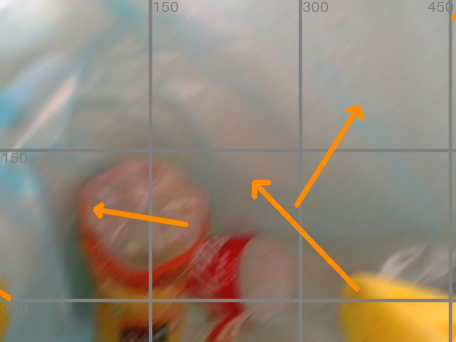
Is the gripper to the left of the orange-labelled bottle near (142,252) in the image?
no

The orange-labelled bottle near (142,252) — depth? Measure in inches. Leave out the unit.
7.0

